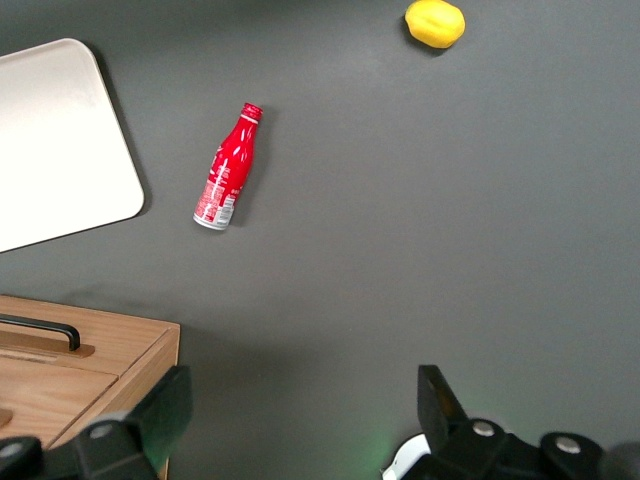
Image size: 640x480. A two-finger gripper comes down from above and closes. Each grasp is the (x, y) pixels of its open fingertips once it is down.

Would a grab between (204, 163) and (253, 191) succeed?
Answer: Yes

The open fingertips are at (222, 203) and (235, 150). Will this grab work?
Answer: No

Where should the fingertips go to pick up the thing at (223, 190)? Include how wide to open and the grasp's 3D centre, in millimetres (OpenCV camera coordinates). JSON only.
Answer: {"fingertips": [[211, 157], [255, 177]], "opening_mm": 70, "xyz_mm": [-134, -108, 570]}

